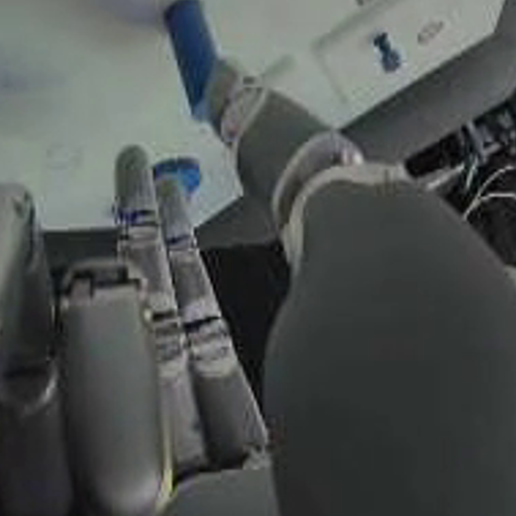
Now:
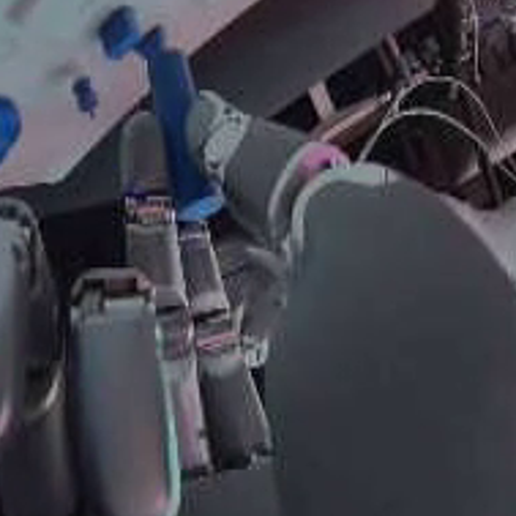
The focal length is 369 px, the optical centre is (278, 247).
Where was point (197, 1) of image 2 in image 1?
[346, 104]
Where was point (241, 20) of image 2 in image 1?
[368, 116]
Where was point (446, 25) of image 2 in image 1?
out of view
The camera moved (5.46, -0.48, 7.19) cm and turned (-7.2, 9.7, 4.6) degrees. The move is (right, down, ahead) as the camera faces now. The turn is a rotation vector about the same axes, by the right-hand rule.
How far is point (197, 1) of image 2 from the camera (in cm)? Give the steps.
Match in image 1: (346, 104)
Lens distortion: too large to triangulate
Depth ≈ 23.6 cm
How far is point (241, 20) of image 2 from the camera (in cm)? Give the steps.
Match in image 1: (368, 116)
Lens distortion: too large to triangulate
Depth ≈ 30.5 cm
